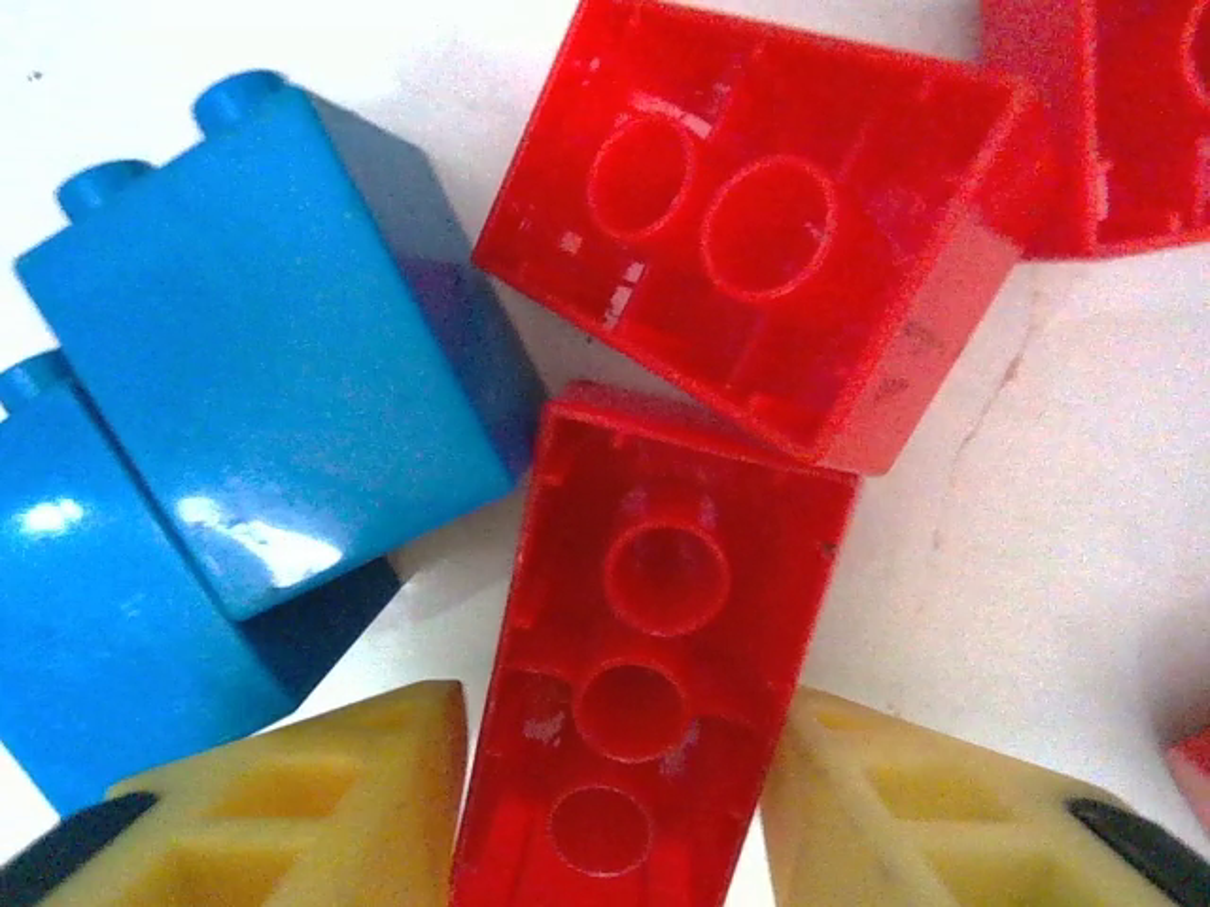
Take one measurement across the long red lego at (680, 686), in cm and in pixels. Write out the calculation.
True size ≈ 3.2 cm
Opposite edges: (499, 641), (785, 713)
Size in pixels = √((785 − 499)² + (713 − 641)²) = 295 px
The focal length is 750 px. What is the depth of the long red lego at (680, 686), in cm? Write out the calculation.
Depth = focal length × true size / size in pixels = 750 × 3.2 / 295 = 8.1 cm
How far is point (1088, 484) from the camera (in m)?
0.092
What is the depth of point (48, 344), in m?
0.101
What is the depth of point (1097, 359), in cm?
8.9
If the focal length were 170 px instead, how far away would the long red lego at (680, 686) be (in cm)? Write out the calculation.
Depth = focal length × true size / size in pixels = 170 × 3.2 / 295 = 1.8 cm
